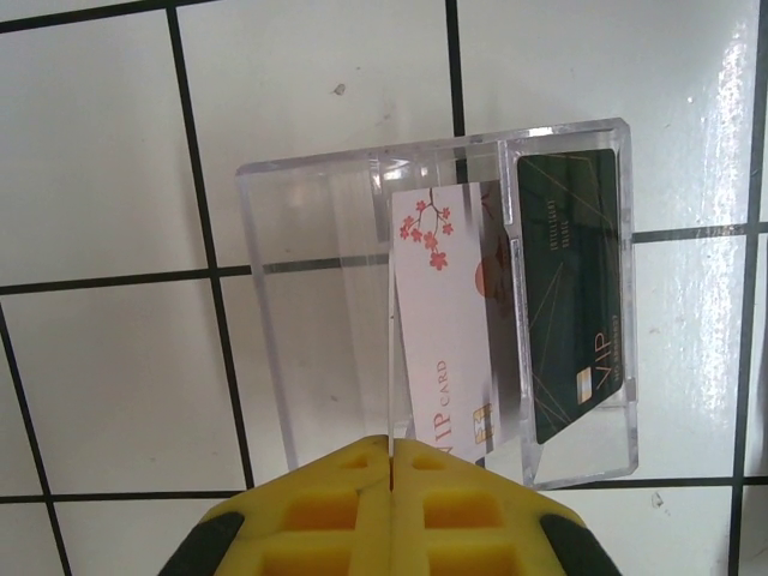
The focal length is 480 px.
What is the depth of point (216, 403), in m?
0.201
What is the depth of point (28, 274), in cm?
19.8
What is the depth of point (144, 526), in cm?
21.8
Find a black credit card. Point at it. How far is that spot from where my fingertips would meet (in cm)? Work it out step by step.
Where the fingertips would meet: at (388, 463), depth ≈ 9.4 cm
Black credit card: at (569, 189), depth ≈ 14.3 cm
Forward = object depth − fingertip depth = 14.3 − 9.4 = 4.9 cm
Right of the fingertips ≈ 5.5 cm
Down from the fingertips ≈ -6.5 cm
Straight-line distance = √(forward² + right² + down²) = √(4.9² + 5.5² + (-6.5)²) = 9.8 cm
